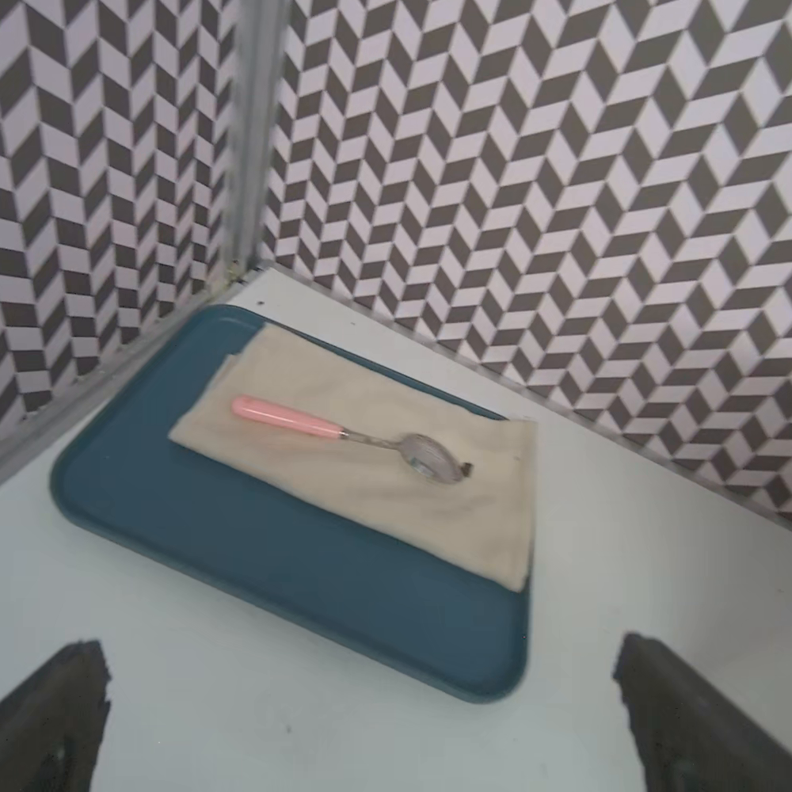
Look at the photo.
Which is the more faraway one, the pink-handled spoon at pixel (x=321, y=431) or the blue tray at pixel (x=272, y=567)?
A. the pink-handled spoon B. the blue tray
A.
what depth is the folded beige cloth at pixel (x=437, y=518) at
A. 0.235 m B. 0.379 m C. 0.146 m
B.
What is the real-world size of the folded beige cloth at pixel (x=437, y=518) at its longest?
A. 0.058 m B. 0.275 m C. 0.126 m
B.
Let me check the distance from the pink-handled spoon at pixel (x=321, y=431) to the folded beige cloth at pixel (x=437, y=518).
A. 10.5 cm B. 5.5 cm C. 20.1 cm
A.
